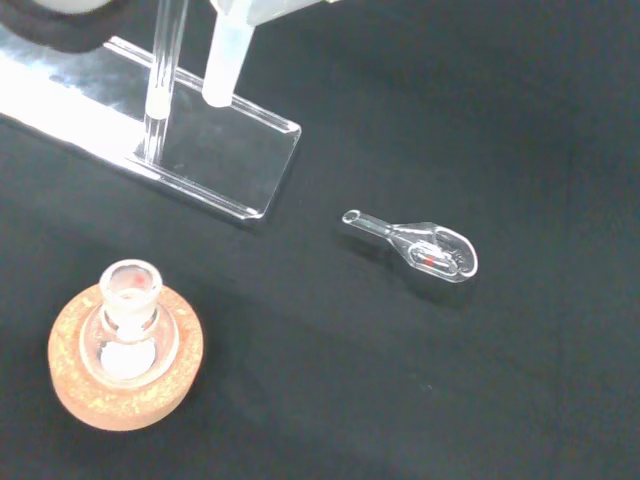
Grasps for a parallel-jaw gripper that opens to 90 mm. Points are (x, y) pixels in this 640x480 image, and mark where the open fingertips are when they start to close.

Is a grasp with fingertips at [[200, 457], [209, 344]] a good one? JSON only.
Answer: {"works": false, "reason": "slips"}

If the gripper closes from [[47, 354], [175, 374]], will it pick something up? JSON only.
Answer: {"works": false, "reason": "slips"}

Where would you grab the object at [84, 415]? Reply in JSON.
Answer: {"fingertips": [[71, 274], [189, 295]]}

